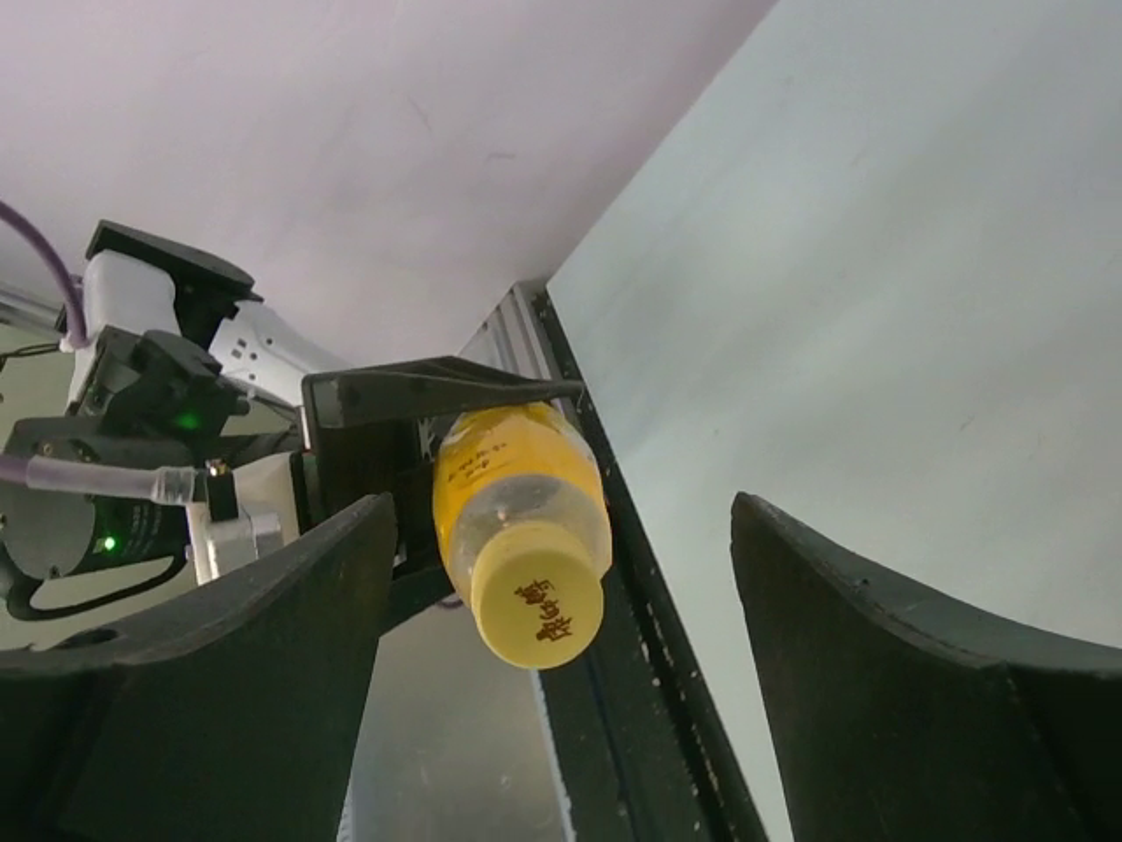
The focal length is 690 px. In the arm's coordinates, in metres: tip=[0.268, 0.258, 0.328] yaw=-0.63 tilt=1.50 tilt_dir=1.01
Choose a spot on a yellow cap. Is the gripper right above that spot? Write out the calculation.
Yellow cap: at (535, 583)
Going straight down, the gripper lands at: (1038, 702)
Offset right in the picture ≈ -0.020 m
Offset up in the picture ≈ -0.011 m, after correcting for the viewing angle (in raw pixels, the point is above the landing spot)
Picture right, in the arm's axes = (cos(yaw), sin(yaw)) = (cos(-0.63), sin(-0.63)) = (0.808, -0.589)
Picture up, in the arm's axes = (-sin(yaw), cos(yaw)) = (0.589, 0.808)
Move = offset right × picture right + offset up × picture up = -0.020 × (0.808, -0.589) + (-0.011) × (0.589, 0.808) = (-0.023, 0.003) m
New position = tip + move = (0.268, 0.258) + (-0.023, 0.003) = (0.245, 0.261) m
Length of the move = √((-0.023)² + 0.003²) = 0.023 m
Lined up (within 0.02 m)? 0.023 ≥ 0.02, so no
